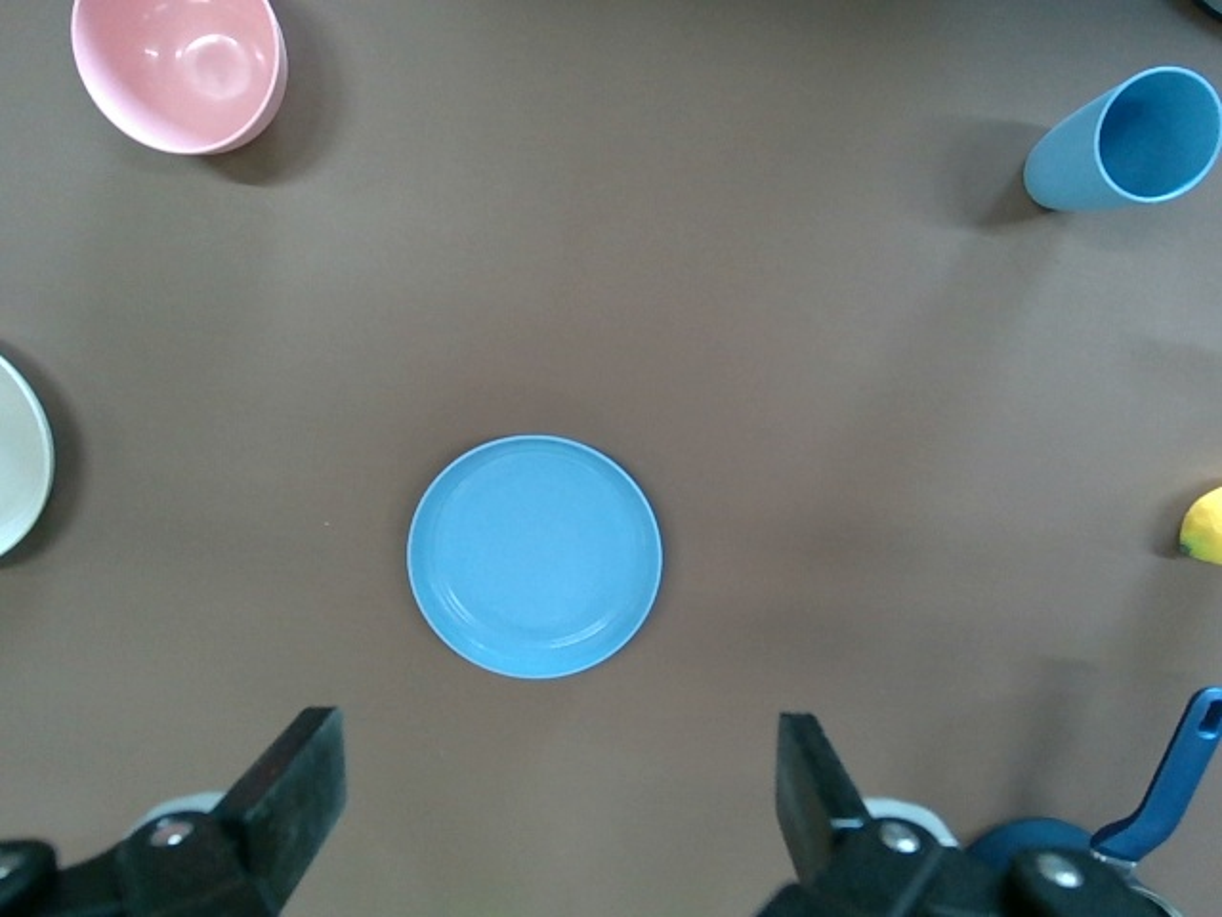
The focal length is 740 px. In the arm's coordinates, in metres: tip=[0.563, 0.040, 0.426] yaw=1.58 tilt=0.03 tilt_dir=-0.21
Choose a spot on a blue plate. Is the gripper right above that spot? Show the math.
Blue plate: pixel (531, 539)
Going straight down, the gripper lands at: (600, 459)
Offset right in the image: about -0.057 m
Offset up in the image: about -0.066 m
Image right, in the arm's axes = (cos(yaw), sin(yaw)) = (cos(1.58), sin(1.58)) = (-0.009, 1.000)
Image up, in the arm's axes = (-sin(yaw), cos(yaw)) = (-1.000, -0.009)
Move = offset right * image right + offset up * image up = -0.057 * (-0.009, 1.000) + (-0.066) * (-1.000, -0.009) = (0.067, -0.056) m
Goal = tip + move = (0.563, 0.040) + (0.067, -0.056) = (0.630, -0.016) m
Length of the move = sqrt(0.067^2 + (-0.056)^2) = 0.087 m
Lined up (within 0.02 m)? 0.087 >= 0.02, so no
